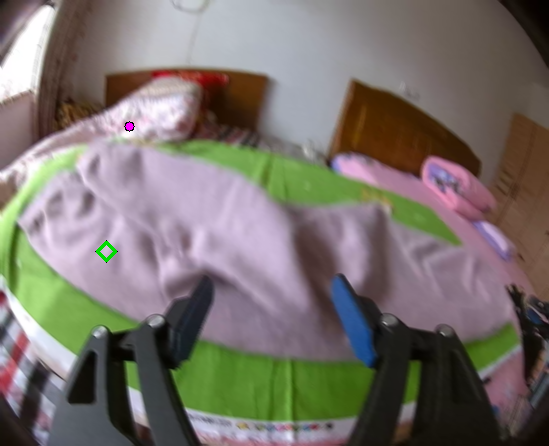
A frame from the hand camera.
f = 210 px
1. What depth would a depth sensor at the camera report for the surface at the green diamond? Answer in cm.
15.2
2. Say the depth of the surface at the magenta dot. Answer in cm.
77.0
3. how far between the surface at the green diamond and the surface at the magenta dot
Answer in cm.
96.1
